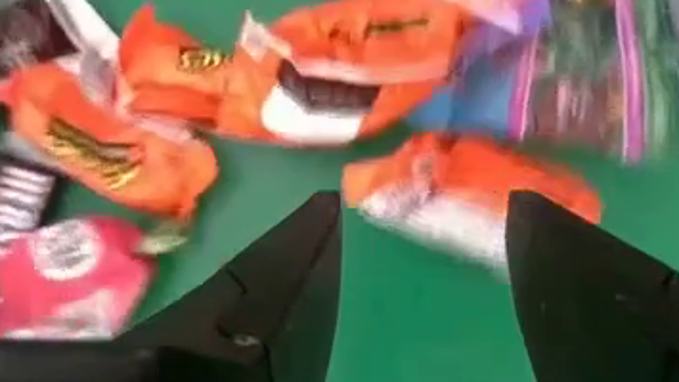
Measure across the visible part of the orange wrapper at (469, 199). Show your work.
Physical span ≈ 3.5 cm
Opposite edges: (453, 250), (489, 141)
Span in the image = sqrt((489 - 453)^2 + (250 - 141)^2) = 115 px
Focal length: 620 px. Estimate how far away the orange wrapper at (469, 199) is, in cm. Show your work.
Distance = focal length * physical span / span in the image = 620 * 3.5 / 115 = 18.9 cm
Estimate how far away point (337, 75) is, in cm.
16.7
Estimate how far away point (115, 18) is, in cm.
21.4
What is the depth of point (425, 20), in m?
0.18
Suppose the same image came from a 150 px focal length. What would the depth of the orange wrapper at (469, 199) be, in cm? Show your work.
Distance = focal length * physical span / span in the image = 150 * 3.5 / 115 = 4.6 cm
